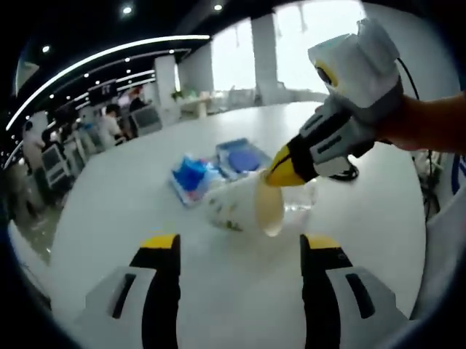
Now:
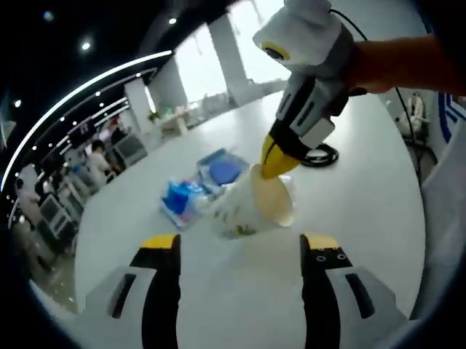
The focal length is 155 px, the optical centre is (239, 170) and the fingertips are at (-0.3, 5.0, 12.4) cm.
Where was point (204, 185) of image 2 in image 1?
[220, 168]
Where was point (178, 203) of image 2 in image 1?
[190, 179]
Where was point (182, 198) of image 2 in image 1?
[197, 175]
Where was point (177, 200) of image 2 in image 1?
[190, 176]
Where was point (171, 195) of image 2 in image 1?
[184, 170]
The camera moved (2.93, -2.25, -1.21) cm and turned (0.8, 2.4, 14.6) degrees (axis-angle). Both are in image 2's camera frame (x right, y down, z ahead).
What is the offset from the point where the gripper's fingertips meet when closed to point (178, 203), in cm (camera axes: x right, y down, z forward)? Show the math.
Match in image 1: (190, 179)
Lens distortion: small
Corrected for the turn = (190, 179) rotated by (-0.8, -2.4, -14.6) degrees = (187, 194)
Parallax in x = 187 − 178 = 9 px, too small to triangulate
Depth ≈ 31.4 cm
Right of the camera ≈ -13.4 cm
Down from the camera ≈ 7.2 cm
Offset = (right, down, depth) − fingertips = (-13.4, 7.2, 31.4) − (-0.3, 5.0, 12.4) = (-13.1, 2.2, 19.0) cm
Between the fingers? no
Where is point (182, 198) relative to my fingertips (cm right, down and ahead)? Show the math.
Match in image 1: (197, 175)
Lens distortion: too large to triangulate
Depth ≈ 30.1 cm
Right of the camera ≈ -11.8 cm
Down from the camera ≈ 5.8 cm
Offset = (right, down, depth) − fingertips = (-11.8, 5.8, 30.1) − (-0.3, 5.0, 12.4) = (-11.5, 0.8, 17.7) cm
Between the fingers? no
